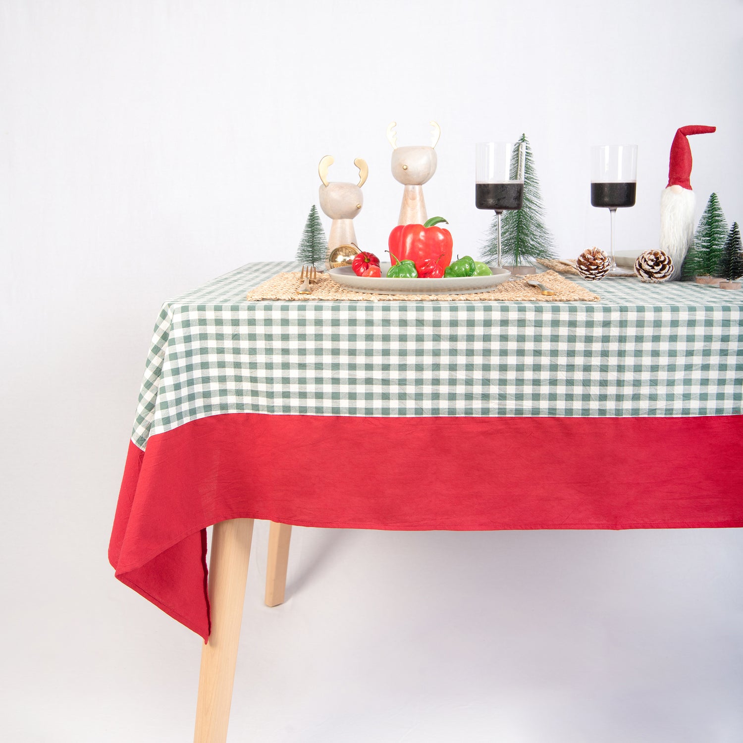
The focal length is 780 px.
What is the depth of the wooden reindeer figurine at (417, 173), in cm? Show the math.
Edges: (396, 123), (398, 224)
Real span ≈ 21.0 cm
Span in pixels = √((398 − 396)² + (224 − 123)²) = 101 px
Distance from the camera = focal length × real span / span in pixels = 780 × 21.0 / 101 = 162.2 cm
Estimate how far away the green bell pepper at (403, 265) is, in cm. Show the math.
Edges: (387, 273), (417, 273)
Real span ≈ 5.2 cm
Span in pixels = 417 − 387 = 30 px
Distance from the camera = focal length × real span / span in pixels = 780 × 5.2 / 30 = 135.2 cm
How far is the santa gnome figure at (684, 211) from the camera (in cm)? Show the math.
Edges: (703, 125), (672, 279)
Real span ≈ 30.1 cm
Span in pixels = √((703 − 672)² + (279 − 125)²) = 157 px
Distance from the camera = focal length × real span / span in pixels = 780 × 30.1 / 157 = 149.5 cm
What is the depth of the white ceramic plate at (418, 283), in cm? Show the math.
Edges: (328, 272), (507, 280)
Real span ≈ 29.5 cm
Span in pixels = √((507 − 328)² + (280 − 272)²) = 179 px
Distance from the camera = focal length × real span / span in pixels = 780 × 29.5 / 179 = 128.5 cm
